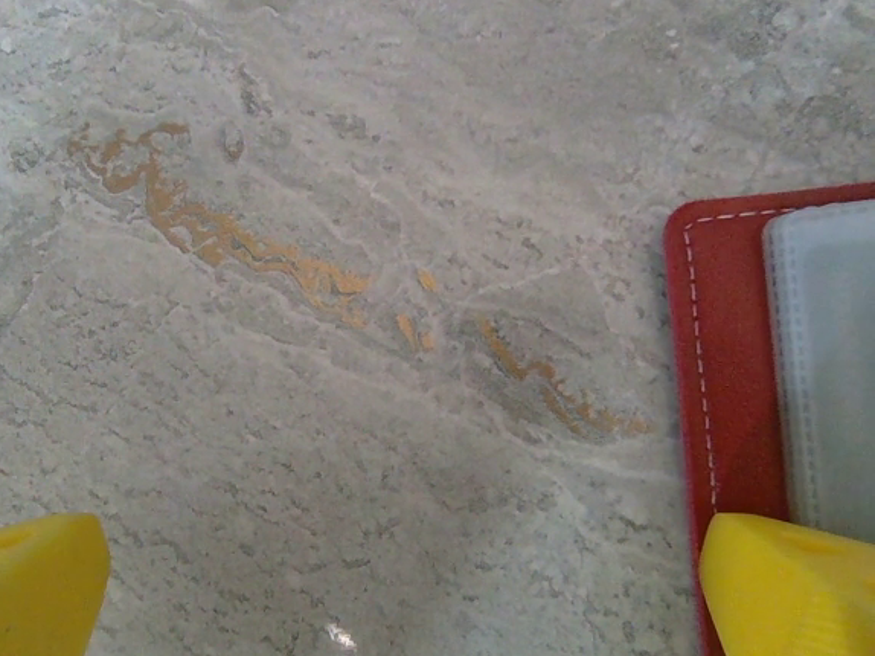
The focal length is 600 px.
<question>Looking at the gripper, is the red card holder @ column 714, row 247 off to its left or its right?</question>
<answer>right</answer>
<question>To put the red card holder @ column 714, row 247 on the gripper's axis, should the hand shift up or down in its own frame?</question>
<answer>up</answer>
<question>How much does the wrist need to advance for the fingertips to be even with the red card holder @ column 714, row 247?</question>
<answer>0.9 in</answer>
